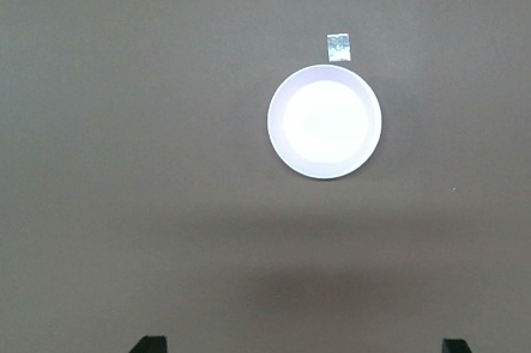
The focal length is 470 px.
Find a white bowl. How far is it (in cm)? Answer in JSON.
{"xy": [325, 119], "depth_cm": 52.4}
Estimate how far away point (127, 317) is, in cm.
55.2
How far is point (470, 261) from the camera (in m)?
0.546
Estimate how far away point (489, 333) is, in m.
0.556
